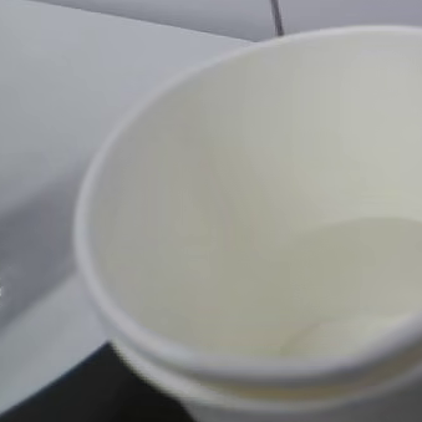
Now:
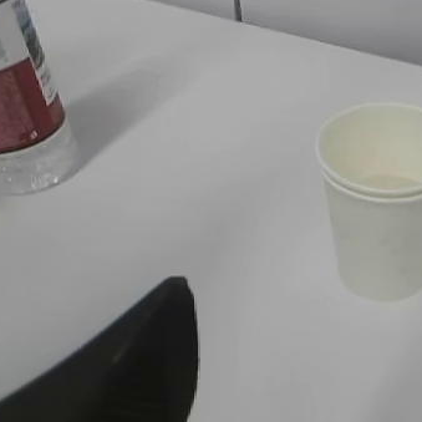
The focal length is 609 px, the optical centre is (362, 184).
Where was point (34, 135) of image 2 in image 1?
out of view
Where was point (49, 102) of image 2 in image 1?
out of view
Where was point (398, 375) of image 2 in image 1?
out of view
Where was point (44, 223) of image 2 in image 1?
out of view
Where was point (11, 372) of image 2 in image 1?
out of view
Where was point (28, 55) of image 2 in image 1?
out of view
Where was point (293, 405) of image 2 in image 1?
out of view
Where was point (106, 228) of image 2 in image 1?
out of view
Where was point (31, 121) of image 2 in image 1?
out of view
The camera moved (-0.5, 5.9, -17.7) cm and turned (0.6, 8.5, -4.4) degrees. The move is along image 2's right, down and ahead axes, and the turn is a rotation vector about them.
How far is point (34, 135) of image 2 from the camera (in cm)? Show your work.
Match in image 1: out of view, so can't triangulate
Estimated depth ≈ 39.2 cm
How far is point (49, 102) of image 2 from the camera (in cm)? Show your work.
Match in image 1: out of view, so can't triangulate
Estimated depth ≈ 39.3 cm
